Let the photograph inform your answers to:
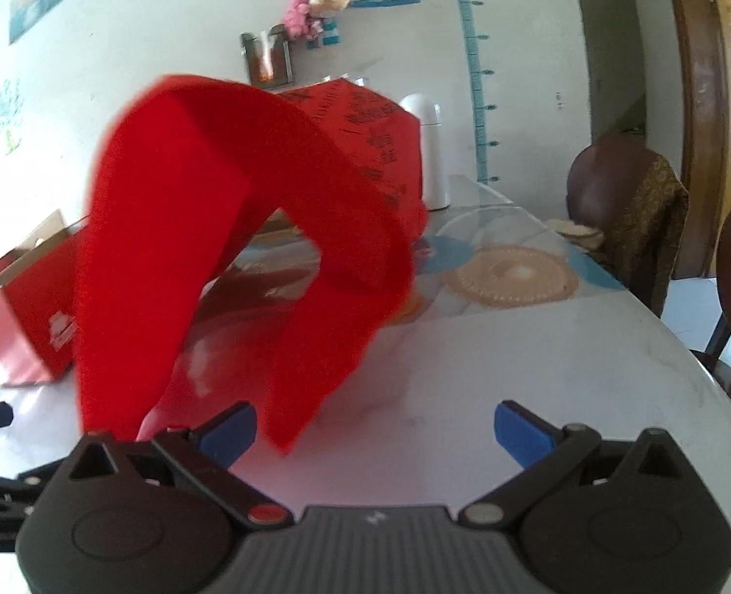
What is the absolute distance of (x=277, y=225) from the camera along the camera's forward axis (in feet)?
1.964

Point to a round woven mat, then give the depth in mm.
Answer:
(510, 276), 351 mm

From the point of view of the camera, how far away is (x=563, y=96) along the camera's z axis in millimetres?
834

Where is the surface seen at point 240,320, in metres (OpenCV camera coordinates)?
(-0.126, 0.023, 0.355)

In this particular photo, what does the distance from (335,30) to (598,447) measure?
3.317 feet

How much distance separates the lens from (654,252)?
2.099ft

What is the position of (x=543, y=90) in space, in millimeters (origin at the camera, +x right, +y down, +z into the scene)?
(497, -598, 832)

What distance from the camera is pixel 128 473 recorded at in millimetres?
62

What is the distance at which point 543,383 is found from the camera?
0.220m

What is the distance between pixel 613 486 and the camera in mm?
55

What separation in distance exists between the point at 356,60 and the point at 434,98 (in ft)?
0.749

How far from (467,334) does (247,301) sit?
240 millimetres

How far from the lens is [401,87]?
2.785 ft

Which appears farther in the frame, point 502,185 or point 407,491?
point 502,185

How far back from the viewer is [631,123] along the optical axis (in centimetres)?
225.4

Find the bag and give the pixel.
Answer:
[210,217]

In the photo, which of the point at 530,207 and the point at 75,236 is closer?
the point at 75,236

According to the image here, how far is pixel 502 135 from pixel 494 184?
146mm

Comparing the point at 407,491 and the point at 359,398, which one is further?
the point at 359,398
